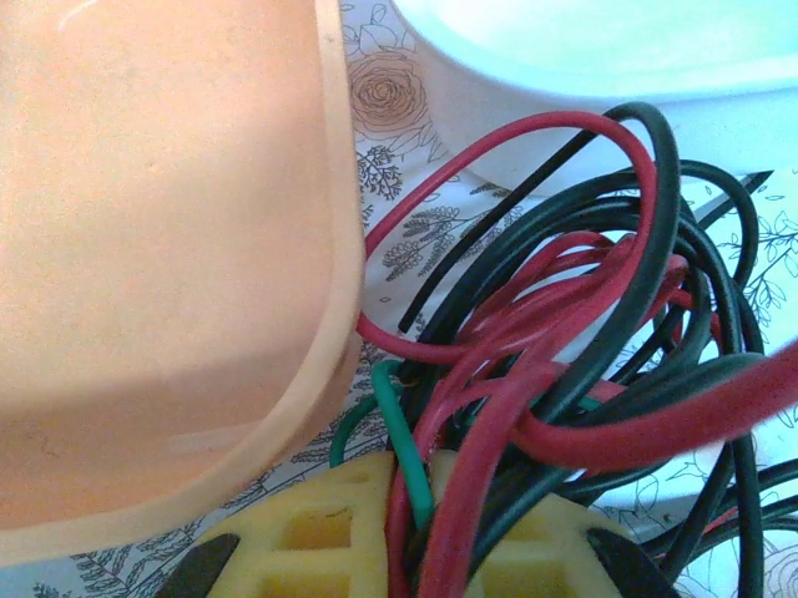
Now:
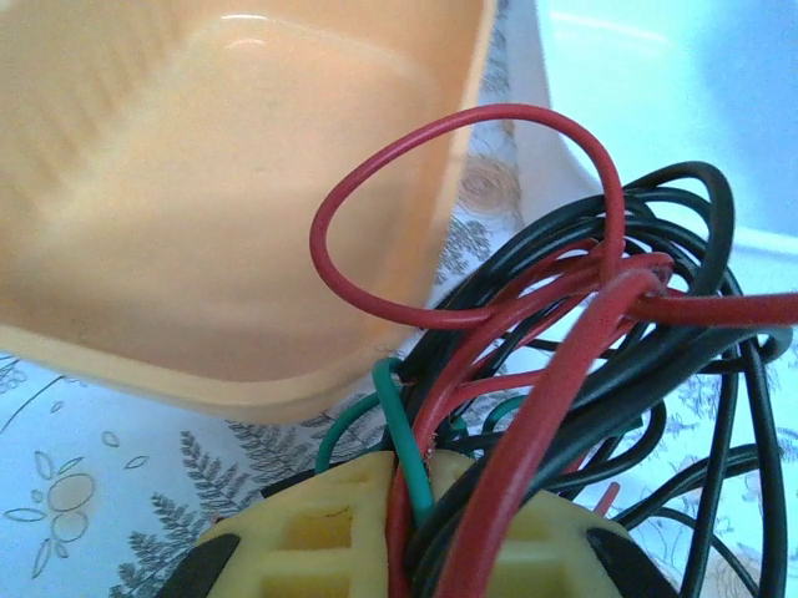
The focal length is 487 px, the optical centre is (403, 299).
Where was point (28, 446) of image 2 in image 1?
out of view
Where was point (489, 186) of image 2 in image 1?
[395, 89]
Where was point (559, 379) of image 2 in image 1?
on the gripper
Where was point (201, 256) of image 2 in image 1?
[51, 290]
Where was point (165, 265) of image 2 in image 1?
[14, 313]
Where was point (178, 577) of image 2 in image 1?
on the gripper
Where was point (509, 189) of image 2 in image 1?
[423, 85]
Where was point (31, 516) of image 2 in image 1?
out of view
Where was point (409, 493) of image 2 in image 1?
on the gripper
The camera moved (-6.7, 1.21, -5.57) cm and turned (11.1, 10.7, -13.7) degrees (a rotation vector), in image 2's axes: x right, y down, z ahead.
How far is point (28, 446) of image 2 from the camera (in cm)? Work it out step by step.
In image 1: out of view, so can't triangulate
Estimated depth: about 15.6 cm
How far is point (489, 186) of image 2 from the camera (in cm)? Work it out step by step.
In image 1: (395, 89)
Lens distortion: small
With the camera's turn undone = (395, 89) rotated by (-11.1, -10.7, 13.7) degrees = (344, 184)
Parallax in x = 344 - 489 = -145 px
Pixels from centre = 344 - 403 = -59 px
Depth = (focal length * move right - pixels from centre * move ahead) / parallax = (487 * (-6.7) - (-59) * (-5.57)) / (-145) = (-3262.9 - 328.63) / (-145) = -3591.53 / (-145) = 24.8 cm
